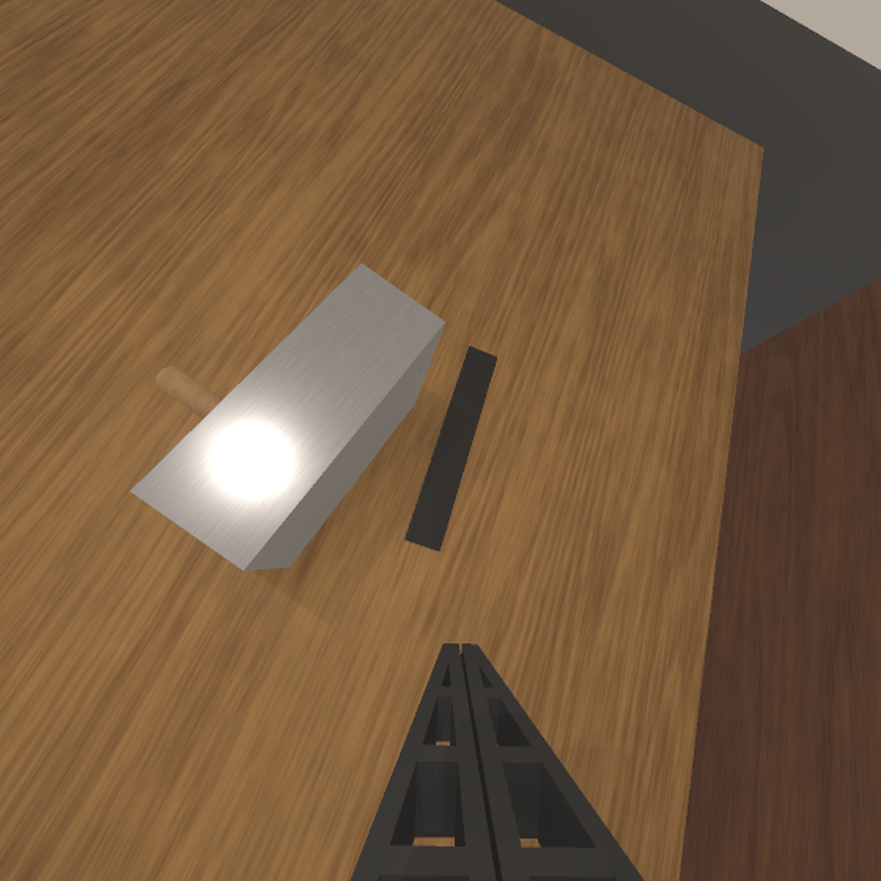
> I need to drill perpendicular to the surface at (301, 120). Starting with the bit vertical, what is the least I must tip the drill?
approx. 0°
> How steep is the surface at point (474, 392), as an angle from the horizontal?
approx. 0°
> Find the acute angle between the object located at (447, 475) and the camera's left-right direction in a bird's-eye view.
approx. 72°
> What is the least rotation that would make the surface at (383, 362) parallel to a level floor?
approx. 0°
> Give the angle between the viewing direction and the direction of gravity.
approx. 21°
